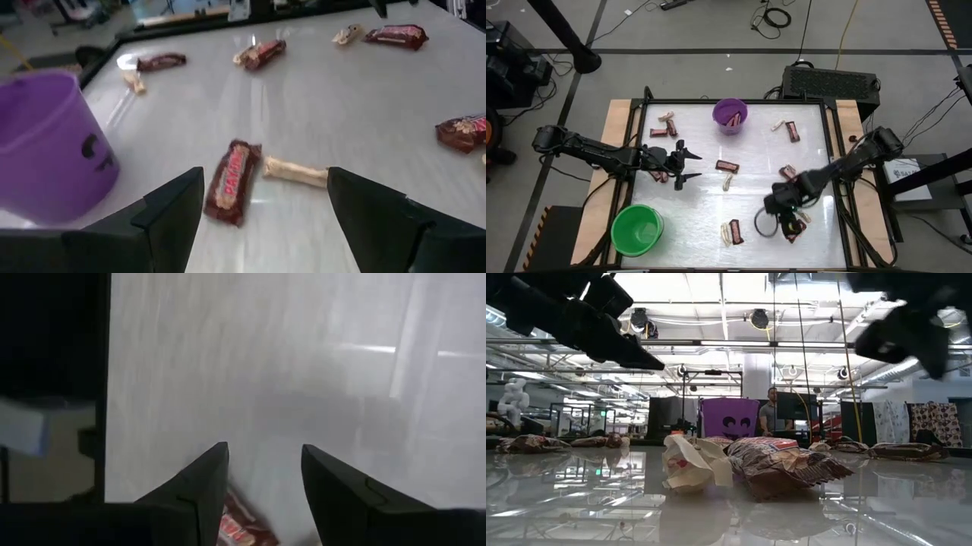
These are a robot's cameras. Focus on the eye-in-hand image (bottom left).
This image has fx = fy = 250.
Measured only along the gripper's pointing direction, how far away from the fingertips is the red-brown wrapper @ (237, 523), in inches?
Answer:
About 1.9 in along the axis.
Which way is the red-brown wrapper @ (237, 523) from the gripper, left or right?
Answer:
Easy: left.
